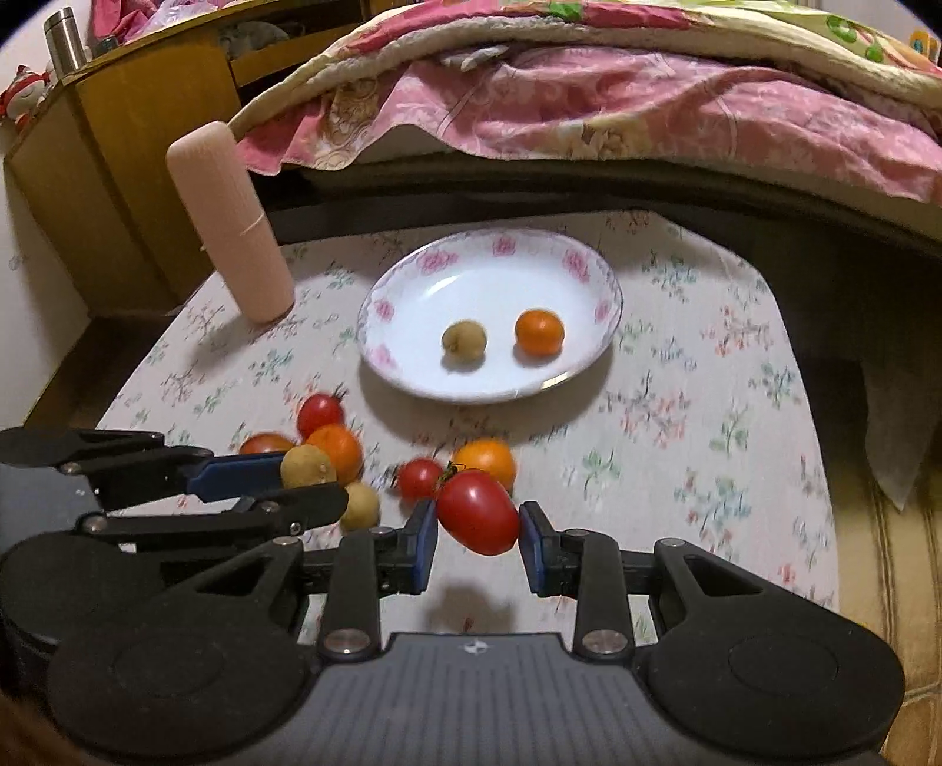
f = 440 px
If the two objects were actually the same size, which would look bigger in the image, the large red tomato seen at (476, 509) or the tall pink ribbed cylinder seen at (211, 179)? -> The large red tomato
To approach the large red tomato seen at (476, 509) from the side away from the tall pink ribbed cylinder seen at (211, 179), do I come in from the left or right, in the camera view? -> Right
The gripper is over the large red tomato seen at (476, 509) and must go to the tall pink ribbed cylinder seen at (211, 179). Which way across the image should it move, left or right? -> Left
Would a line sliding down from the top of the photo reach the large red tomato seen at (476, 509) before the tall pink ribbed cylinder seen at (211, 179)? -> No
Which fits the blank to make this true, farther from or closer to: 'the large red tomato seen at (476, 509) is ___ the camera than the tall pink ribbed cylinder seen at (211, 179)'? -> Closer to
